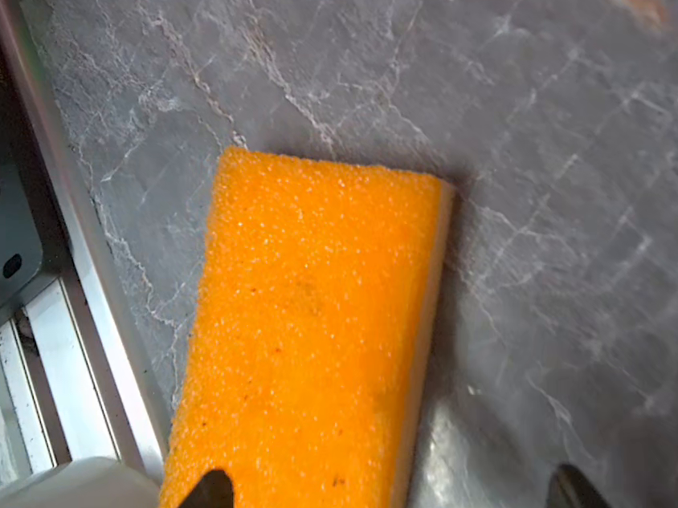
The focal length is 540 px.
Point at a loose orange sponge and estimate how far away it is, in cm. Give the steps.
Pixel: (312, 378)
Opposite edges: (182, 392), (418, 428)
Size in pixels = sqrt((418 - 182)^2 + (428 - 392)^2) = 239 px
Physical size ≈ 6.9 cm
Distance = focal length * physical size / size in pixels = 540 * 6.9 / 239 = 15.6 cm
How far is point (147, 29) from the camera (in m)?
0.21
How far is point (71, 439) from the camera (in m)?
0.20
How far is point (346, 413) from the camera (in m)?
0.14
